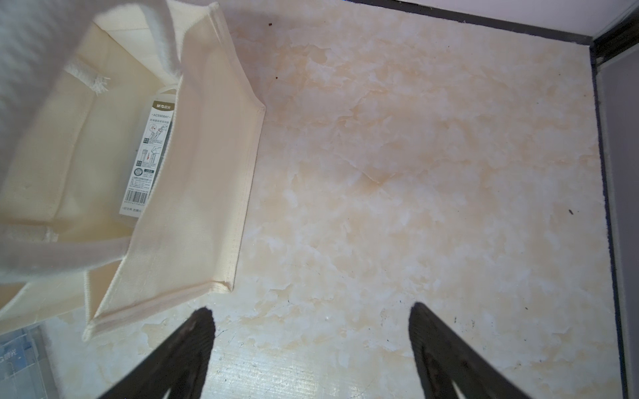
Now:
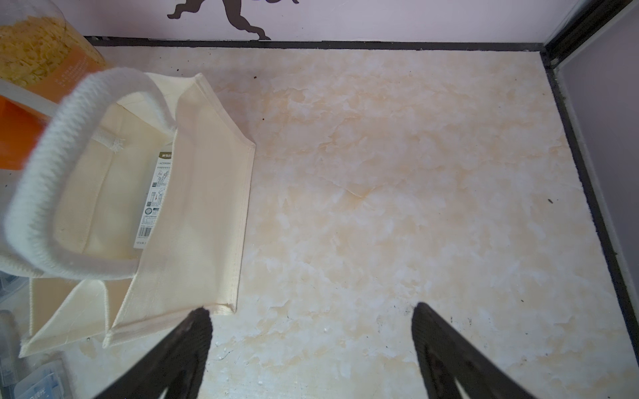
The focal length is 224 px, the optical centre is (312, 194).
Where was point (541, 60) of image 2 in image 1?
[589, 56]
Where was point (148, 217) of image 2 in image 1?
[138, 180]
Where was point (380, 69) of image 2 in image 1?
[416, 38]
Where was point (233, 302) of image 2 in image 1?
[230, 280]
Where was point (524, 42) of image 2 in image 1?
[573, 33]
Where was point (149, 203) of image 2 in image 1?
[139, 163]
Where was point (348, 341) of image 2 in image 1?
[349, 331]
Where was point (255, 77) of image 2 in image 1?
[270, 24]
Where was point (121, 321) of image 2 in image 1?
[106, 309]
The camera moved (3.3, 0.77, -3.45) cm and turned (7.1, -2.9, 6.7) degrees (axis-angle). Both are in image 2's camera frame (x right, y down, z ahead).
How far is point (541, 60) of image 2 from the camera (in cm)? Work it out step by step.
Match in image 1: (589, 56)
Lens distortion: small, but non-square pixels can throw off triangulation
Estimated depth ≈ 41.1 cm
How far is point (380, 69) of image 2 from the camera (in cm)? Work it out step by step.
Match in image 1: (416, 38)
Lens distortion: small, but non-square pixels can throw off triangulation
Estimated depth ≈ 41.1 cm
